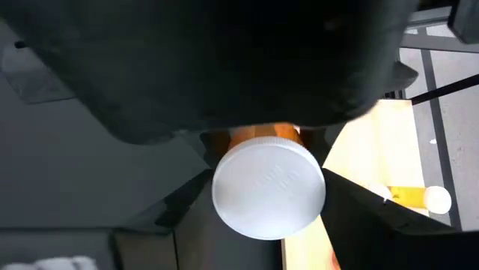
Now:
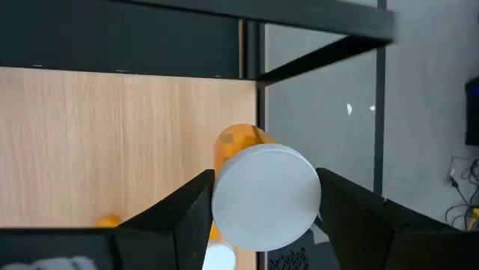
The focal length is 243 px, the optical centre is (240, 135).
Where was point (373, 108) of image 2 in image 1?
[433, 141]
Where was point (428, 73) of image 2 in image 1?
out of view
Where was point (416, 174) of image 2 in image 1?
out of view
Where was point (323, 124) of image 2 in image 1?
hidden
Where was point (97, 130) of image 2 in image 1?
hidden
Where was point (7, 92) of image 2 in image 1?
hidden
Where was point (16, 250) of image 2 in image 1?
on the gripper
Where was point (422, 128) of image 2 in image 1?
out of view
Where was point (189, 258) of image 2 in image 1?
on the gripper
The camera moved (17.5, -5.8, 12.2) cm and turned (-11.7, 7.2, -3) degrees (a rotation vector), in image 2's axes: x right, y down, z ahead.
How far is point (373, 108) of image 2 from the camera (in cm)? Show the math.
Same point in image 1: (433, 141)
Lens distortion: small
With the camera's turn undone = (433, 141) rotated by (11.7, -7.2, 3) degrees = (390, 101)
Parallax in x = 390 - 373 = 17 px
Pixels from centre = 390 - 240 = 150 px
Depth = (focal length * move right - pixels from centre * move ahead) / parallax = (243 * 17.5 - 150 * 12.2) / 17 = (4252.5 - 1830) / 17 = 2422.5 / 17 = 142.5 cm
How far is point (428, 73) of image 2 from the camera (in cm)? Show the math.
Same point in image 1: out of view, so can't triangulate
Depth: about 158.3 cm
